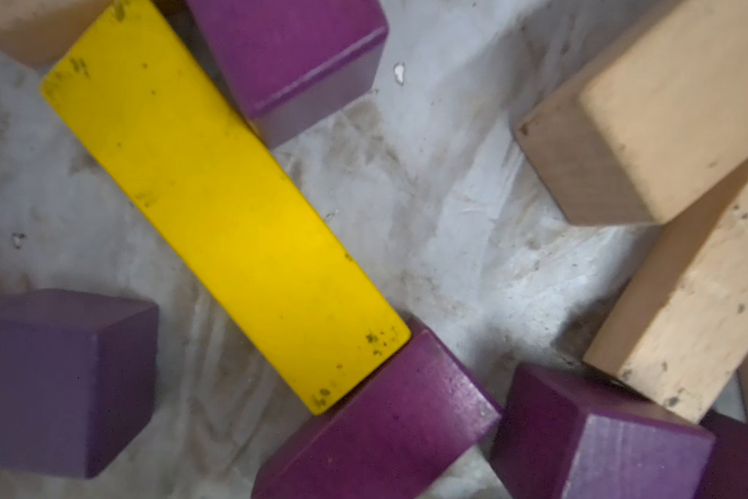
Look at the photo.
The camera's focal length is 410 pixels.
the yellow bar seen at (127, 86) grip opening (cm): 2.7
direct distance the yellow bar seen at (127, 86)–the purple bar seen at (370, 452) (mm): 89
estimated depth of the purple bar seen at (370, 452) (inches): 3.7
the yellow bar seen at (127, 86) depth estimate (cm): 8.1
